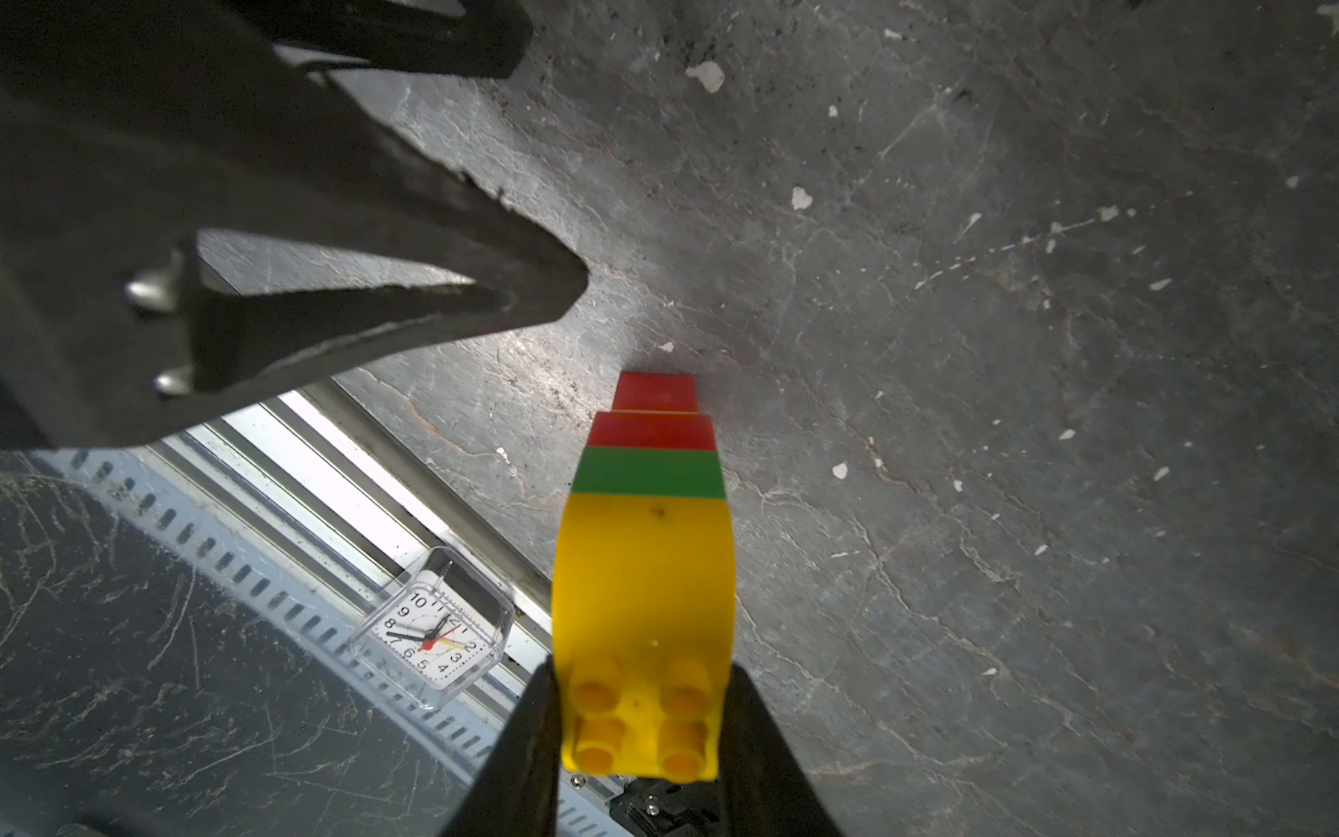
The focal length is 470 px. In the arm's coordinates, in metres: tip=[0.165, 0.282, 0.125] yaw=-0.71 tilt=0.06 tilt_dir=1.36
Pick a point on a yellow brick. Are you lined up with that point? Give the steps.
Yellow brick: at (646, 578)
Where the gripper would land: (648, 688)
Gap right in the picture ≈ 0.000 m
Gap up in the picture ≈ 0.022 m
Picture right, in the arm's axes = (cos(yaw), sin(yaw)) = (cos(-0.71), sin(-0.71)) = (0.758, -0.652)
Picture up, in the arm's axes = (-sin(yaw), cos(yaw)) = (0.652, 0.758)
Move = gap right · picture right + gap up · picture up = 0.000 · (0.758, -0.652) + 0.022 · (0.652, 0.758) = (0.014, 0.017) m
Goal = tip + move = (0.165, 0.282) + (0.014, 0.017) = (0.179, 0.299) m
Distance to move = √(0.014² + 0.017²) = 0.022 m
Lined up (within 0.02 m)? 0.022 ≥ 0.02, so no
